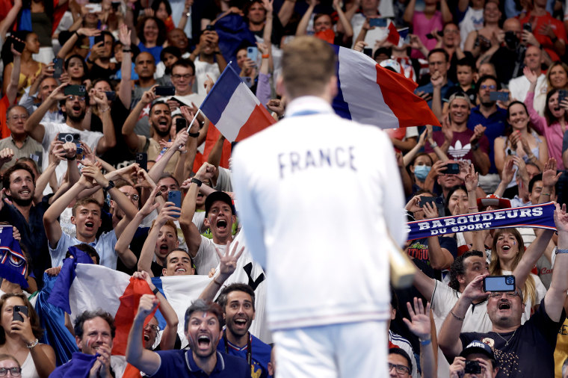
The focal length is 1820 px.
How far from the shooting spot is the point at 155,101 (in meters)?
20.7

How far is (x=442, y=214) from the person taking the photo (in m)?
16.8

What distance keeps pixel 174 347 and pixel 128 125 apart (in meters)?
6.64

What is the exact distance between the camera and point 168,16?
27859mm

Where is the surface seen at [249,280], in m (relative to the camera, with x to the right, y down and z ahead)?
(-0.29, 0.76, 15.12)

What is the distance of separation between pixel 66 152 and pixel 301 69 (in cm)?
1057

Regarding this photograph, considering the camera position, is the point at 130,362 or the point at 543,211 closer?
the point at 130,362

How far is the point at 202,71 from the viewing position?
79.8ft

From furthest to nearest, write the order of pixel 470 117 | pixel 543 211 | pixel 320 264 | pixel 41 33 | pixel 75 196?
pixel 41 33, pixel 470 117, pixel 75 196, pixel 543 211, pixel 320 264

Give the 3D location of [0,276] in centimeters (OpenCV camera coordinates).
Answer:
(-227, 70, 1458)

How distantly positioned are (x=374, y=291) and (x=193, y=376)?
510 centimetres

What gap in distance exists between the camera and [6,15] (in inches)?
1037

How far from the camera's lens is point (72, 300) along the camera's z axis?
14234 mm

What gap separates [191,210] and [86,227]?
0.98 meters

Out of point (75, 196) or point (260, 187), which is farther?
point (75, 196)

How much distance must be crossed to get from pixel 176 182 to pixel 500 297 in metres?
5.15

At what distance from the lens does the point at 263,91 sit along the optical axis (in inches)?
859

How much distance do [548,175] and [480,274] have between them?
9.43ft

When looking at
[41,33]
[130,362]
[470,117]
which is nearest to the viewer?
[130,362]

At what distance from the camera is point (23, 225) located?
16625 mm

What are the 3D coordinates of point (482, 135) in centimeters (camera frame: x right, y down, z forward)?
(234, -63, 2150)

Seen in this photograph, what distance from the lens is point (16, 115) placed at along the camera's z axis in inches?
805

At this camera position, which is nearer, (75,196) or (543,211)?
(543,211)
